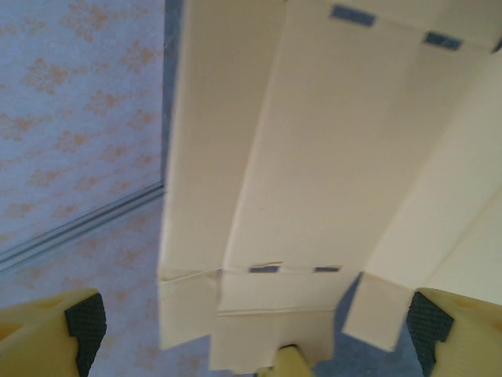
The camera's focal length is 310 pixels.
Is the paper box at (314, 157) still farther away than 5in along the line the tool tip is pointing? Nope
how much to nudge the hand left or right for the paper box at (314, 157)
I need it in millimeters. It comes to 29mm to the right.
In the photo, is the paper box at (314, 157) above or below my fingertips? The paper box at (314, 157) appears above the fingertips in the photo.
